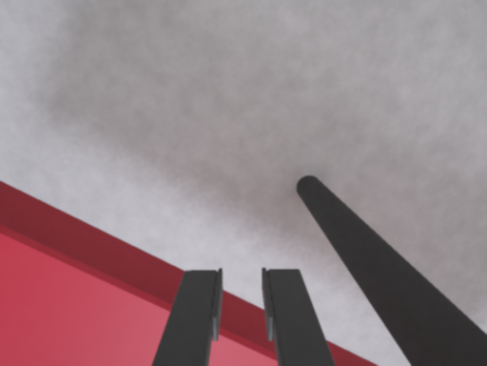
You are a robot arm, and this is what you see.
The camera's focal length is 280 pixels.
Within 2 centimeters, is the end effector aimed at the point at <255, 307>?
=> nope
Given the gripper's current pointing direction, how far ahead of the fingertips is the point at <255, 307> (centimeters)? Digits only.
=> 3.0
